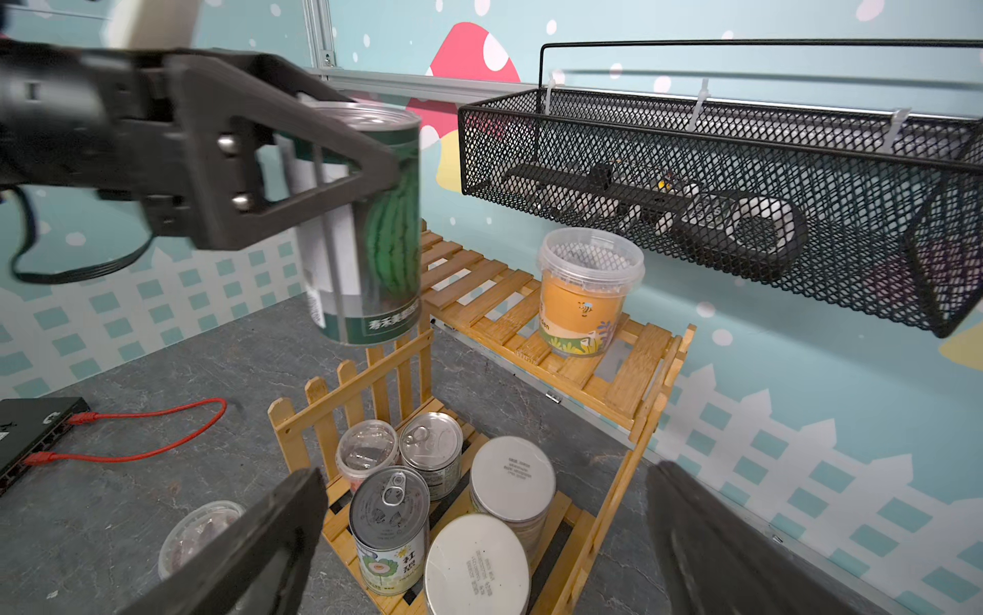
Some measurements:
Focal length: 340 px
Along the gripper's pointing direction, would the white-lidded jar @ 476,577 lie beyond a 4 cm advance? Yes.
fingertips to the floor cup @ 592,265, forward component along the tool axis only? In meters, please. 0.149 m.
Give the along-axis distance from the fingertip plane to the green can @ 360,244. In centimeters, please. 11.2 cm.
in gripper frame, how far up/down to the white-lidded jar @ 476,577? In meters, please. 0.218 m down.
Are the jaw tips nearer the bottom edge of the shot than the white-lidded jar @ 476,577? No.
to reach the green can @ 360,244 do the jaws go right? No.
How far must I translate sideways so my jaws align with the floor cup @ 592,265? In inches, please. 2.7 in right.
